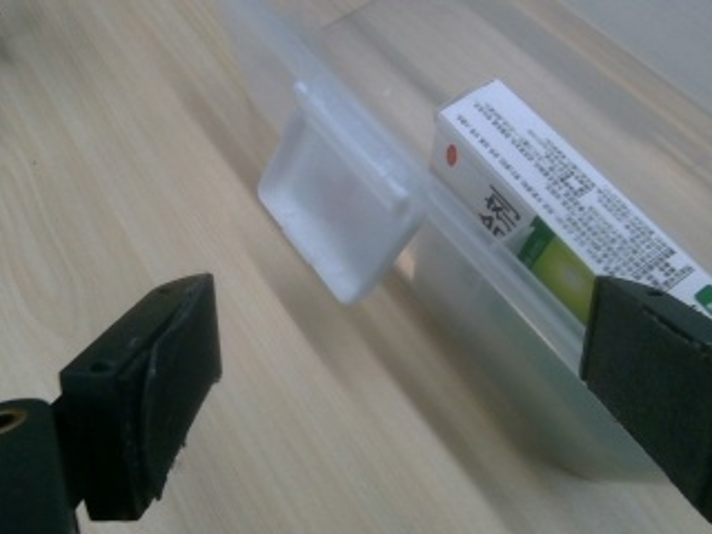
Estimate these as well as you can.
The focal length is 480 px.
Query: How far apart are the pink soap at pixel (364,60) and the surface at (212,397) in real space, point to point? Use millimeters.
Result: Not in frame
Query: is the box wall at pixel (486,323) closer than 100 mm to the camera
Result: No
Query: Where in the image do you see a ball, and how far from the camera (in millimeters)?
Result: Not found
Query: Locate a carton with one point.
Result: (572,223)
